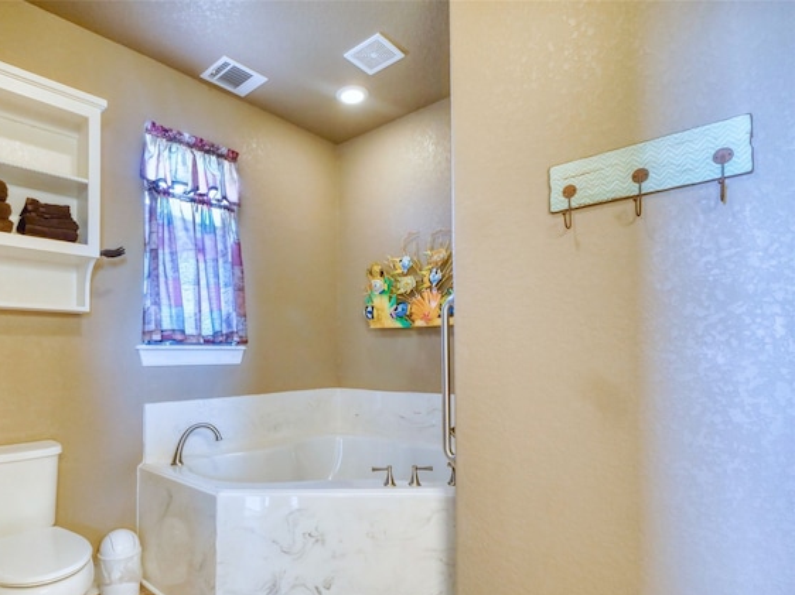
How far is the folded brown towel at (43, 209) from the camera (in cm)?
195.7
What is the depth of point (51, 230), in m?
1.955
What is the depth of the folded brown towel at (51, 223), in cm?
194.7
